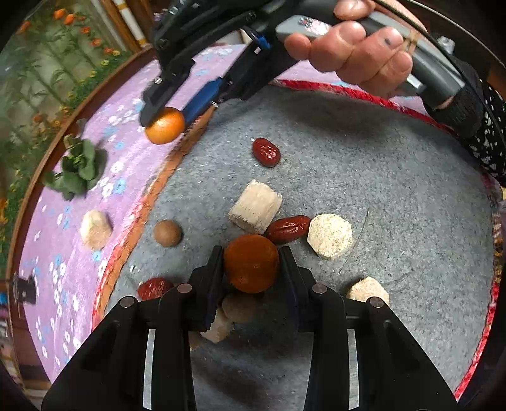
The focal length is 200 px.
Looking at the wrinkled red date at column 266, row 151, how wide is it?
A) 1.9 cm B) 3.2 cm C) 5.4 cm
A) 1.9 cm

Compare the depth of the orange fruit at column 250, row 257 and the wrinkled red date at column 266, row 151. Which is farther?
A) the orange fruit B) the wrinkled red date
B) the wrinkled red date

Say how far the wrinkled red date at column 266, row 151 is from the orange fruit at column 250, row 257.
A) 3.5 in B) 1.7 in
A) 3.5 in

